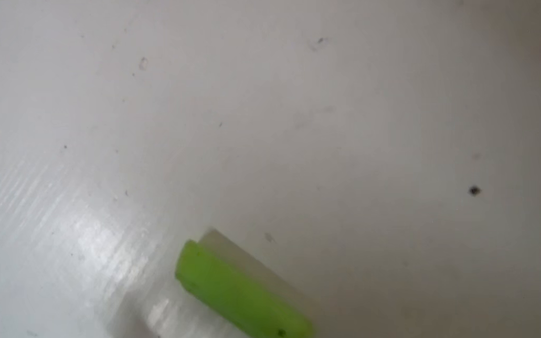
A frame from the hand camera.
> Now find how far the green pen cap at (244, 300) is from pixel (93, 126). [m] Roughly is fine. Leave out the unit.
0.07
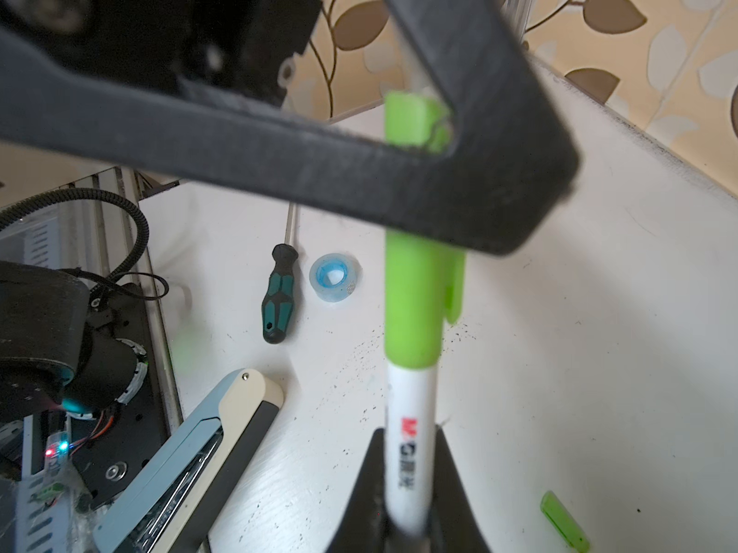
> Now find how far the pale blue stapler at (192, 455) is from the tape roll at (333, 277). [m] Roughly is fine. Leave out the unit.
0.19
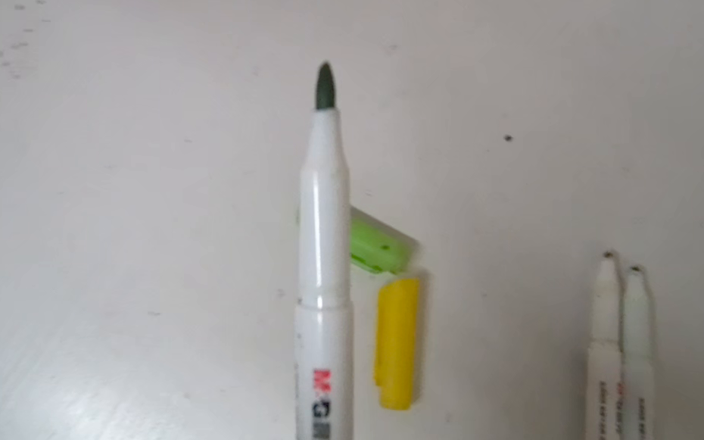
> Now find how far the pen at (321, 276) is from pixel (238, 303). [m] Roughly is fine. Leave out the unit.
0.11
